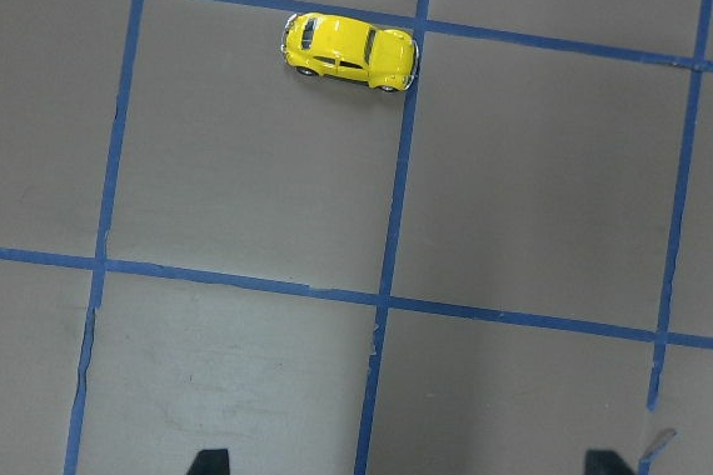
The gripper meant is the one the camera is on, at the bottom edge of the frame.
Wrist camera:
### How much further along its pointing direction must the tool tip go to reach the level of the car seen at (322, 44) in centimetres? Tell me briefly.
That'd be 31.9 cm.

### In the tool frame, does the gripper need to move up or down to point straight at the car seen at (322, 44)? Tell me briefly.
Go up.

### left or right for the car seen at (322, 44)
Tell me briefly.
I'd say left.

